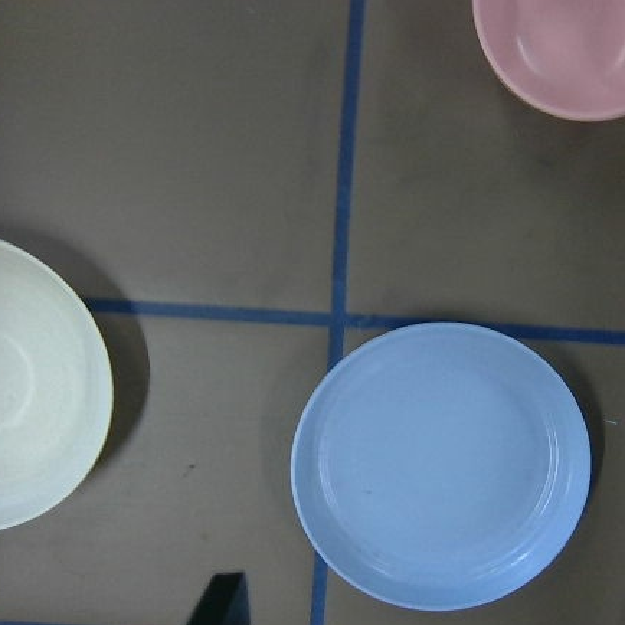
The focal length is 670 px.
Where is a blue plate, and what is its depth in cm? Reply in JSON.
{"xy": [442, 460], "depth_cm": 46.9}
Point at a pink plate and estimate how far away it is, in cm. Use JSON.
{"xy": [586, 59], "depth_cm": 42.4}
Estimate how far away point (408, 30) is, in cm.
42.9
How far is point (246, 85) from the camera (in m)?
0.432
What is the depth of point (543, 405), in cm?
45.7
